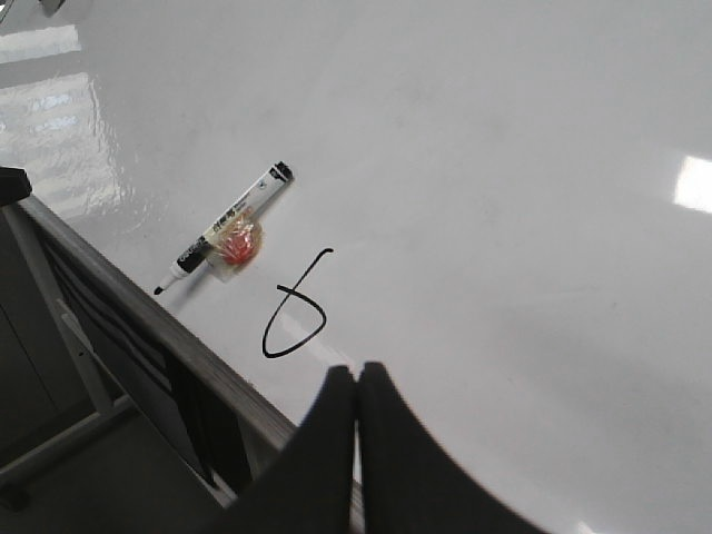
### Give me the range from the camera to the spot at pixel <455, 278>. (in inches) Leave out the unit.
12.5

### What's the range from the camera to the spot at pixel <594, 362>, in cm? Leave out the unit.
26.7

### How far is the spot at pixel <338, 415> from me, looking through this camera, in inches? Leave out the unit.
3.5

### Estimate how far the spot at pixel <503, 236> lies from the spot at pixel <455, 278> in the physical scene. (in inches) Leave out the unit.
1.4

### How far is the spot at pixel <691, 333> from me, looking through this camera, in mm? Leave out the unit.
250

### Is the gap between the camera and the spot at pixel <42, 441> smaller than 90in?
Yes

